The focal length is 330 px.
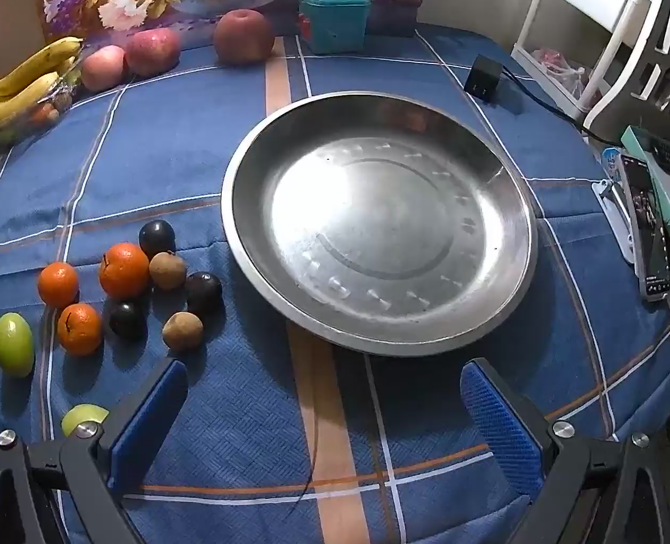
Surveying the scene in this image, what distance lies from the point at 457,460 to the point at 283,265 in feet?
0.570

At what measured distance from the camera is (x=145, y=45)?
0.929ft

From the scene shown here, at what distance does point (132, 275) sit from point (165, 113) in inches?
8.24

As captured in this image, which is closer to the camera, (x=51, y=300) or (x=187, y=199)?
(x=51, y=300)

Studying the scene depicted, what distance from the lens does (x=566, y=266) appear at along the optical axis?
24.0cm

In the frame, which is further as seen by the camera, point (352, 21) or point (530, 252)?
point (352, 21)

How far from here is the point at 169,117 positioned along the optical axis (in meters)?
0.284

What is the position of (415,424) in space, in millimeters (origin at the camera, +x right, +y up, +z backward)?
(50, -94, -179)

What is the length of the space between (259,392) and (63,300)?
163 mm

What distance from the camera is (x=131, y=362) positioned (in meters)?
0.181

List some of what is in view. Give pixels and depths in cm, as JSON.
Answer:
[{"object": "metal plate", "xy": [239, 232], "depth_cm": 19.5}]

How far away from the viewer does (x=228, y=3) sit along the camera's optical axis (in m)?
0.319

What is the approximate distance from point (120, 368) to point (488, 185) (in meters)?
0.321

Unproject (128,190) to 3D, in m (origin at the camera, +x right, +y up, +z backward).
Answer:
(-0.183, 0.072, -0.240)

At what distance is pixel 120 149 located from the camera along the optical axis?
0.262 meters

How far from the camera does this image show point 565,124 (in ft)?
1.150

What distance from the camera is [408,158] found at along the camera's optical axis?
27.6 centimetres

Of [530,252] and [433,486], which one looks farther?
[530,252]
